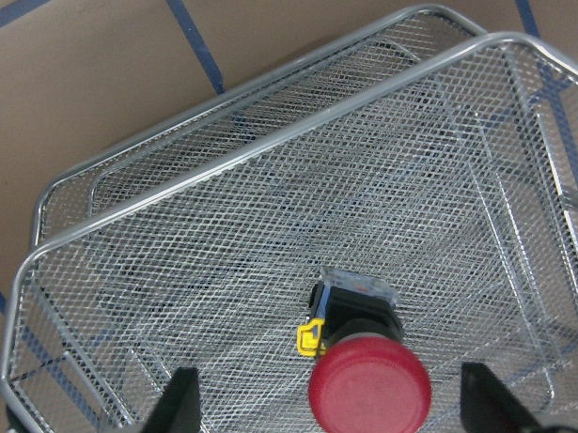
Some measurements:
please estimate depth for pixel x=318, y=397
(in inches)
around 5.9 inches

Pixel x=55, y=48 is less than 6 inches from camera, true? Reply YES or NO.
NO

Checking: how far is pixel x=358, y=106 from my camera right now? (in inches)
around 7.0 inches

In this image, which is closer: pixel x=378, y=100 or pixel x=373, y=411?
pixel x=373, y=411

How far into the scene is pixel x=195, y=141, counting from the camera? (in inches)
around 12.8 inches

How far from the camera would you say pixel x=91, y=94 is? (in inches)
around 12.6 inches

